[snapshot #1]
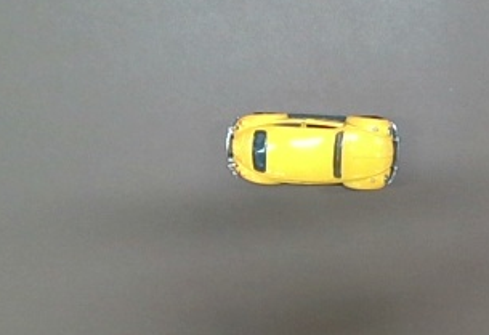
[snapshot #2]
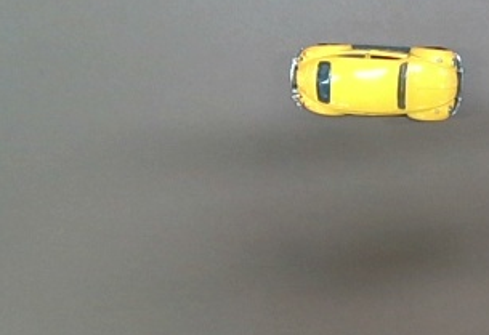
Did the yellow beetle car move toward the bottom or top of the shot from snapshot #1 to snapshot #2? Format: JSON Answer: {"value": "top"}
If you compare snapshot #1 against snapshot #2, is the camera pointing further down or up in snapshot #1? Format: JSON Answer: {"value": "up"}
